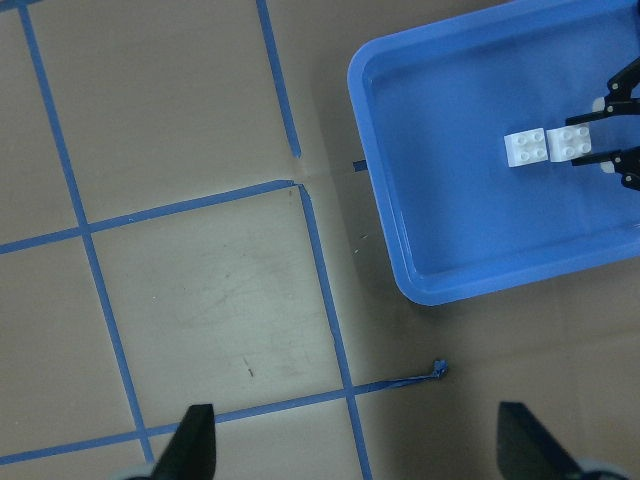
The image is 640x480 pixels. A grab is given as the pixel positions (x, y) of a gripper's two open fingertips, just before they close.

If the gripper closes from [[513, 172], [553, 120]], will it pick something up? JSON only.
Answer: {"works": false, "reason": "blocked"}

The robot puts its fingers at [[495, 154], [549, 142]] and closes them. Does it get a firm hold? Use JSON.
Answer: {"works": false, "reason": "blocked"}

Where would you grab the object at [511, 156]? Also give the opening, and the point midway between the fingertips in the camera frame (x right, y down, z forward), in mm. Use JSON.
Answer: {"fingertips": [[516, 115], [529, 180]], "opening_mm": 67, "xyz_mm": [202, -93, 470]}

